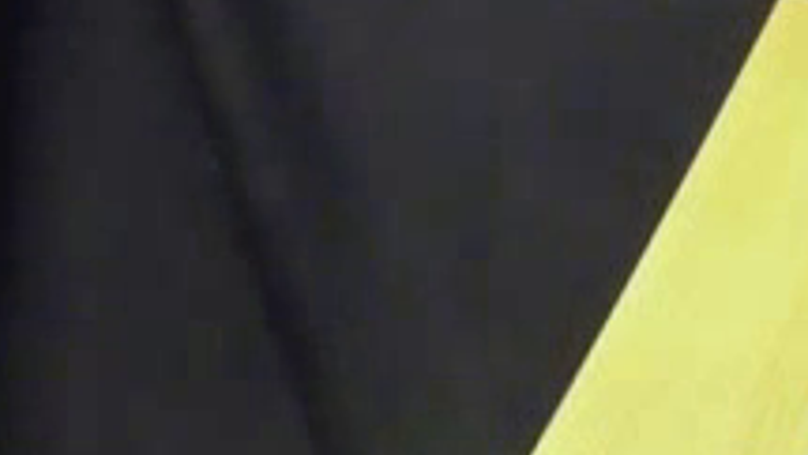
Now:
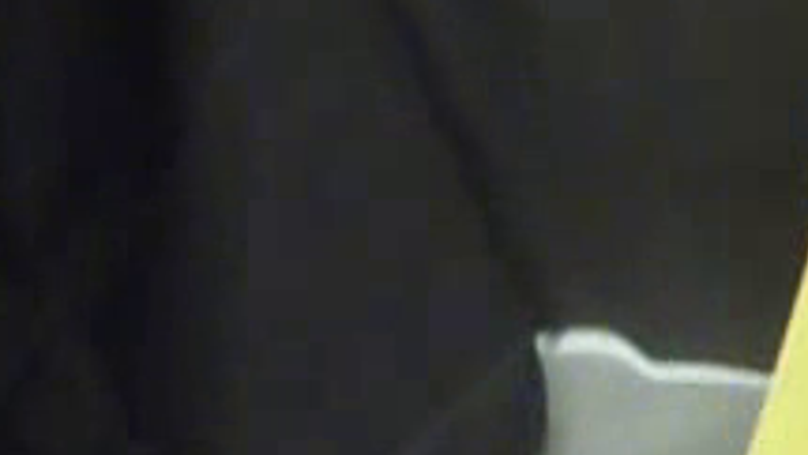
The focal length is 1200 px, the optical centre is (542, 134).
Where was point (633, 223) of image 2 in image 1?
[441, 412]
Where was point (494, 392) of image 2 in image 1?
out of view
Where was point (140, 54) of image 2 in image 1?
out of view
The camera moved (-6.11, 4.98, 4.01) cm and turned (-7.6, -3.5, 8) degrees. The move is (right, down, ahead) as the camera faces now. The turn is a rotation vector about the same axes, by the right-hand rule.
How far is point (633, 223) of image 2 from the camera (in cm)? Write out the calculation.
Match in image 1: (441, 412)
Lens distortion: too large to triangulate
Estimated depth ≈ 88.5 cm
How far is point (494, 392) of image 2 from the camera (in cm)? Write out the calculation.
Match in image 1: out of view, so can't triangulate
Estimated depth ≈ 94.3 cm
